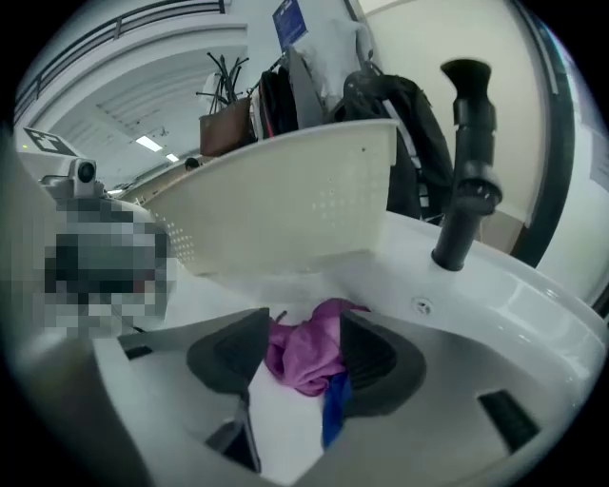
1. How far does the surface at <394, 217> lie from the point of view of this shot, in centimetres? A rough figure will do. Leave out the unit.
23
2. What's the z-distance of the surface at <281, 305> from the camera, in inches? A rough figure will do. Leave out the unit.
10
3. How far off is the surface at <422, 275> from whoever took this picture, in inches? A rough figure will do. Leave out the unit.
5
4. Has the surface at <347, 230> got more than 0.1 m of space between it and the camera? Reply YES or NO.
YES
